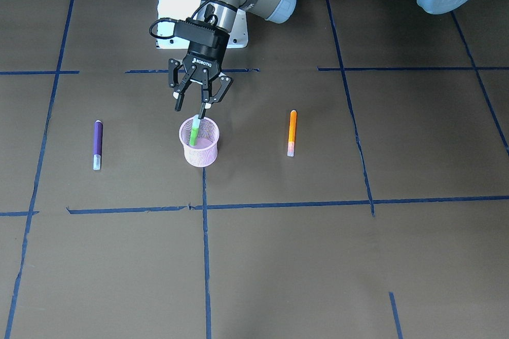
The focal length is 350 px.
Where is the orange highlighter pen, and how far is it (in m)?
(293, 116), 0.938 m
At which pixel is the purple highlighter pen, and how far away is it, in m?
(98, 125), 0.901 m
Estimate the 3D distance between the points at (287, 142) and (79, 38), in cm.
66.1
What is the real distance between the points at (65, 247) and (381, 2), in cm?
115.6
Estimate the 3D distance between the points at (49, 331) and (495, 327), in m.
0.928
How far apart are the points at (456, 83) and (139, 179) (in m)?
0.923
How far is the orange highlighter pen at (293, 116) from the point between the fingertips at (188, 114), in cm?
31.2
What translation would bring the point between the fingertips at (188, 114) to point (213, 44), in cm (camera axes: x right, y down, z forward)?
5.7, -12.7, -6.8
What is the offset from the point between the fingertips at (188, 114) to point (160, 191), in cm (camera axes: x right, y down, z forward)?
-7.7, 17.3, 8.2
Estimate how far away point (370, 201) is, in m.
0.855
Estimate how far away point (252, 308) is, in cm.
75.0
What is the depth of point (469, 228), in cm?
84.5
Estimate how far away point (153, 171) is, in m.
0.868
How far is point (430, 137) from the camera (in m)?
0.938
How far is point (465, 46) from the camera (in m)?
1.073
